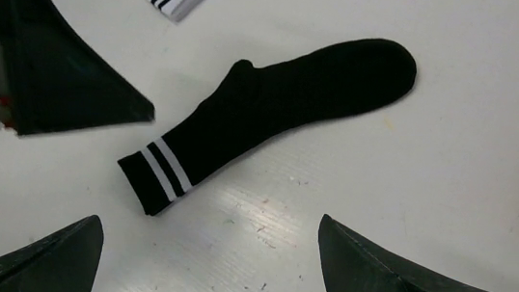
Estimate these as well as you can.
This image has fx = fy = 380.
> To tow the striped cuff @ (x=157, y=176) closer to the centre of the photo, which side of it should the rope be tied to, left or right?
right
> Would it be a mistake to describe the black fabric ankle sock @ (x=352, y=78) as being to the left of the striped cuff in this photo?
yes
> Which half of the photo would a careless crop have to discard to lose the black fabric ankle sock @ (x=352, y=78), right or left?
right
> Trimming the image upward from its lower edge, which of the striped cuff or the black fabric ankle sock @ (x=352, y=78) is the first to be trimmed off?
the striped cuff
